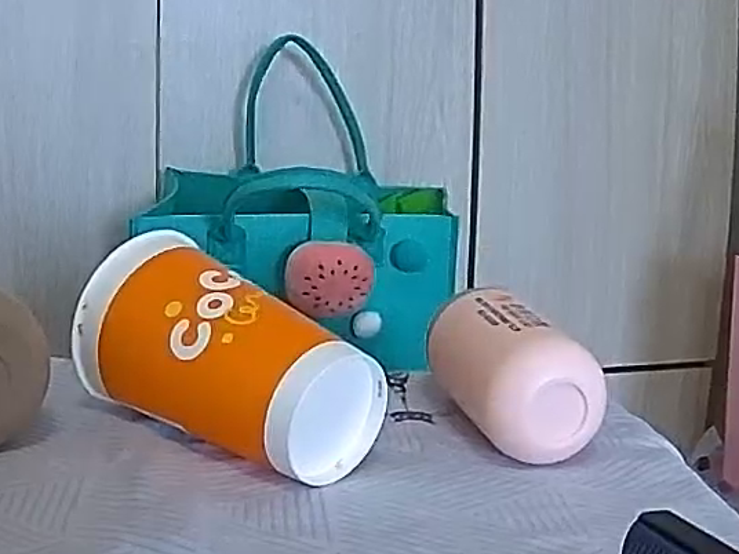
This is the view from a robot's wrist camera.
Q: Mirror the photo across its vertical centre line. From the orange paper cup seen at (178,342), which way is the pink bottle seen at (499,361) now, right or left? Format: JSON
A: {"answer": "left"}
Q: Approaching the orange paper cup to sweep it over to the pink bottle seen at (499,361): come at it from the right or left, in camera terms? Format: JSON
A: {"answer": "left"}
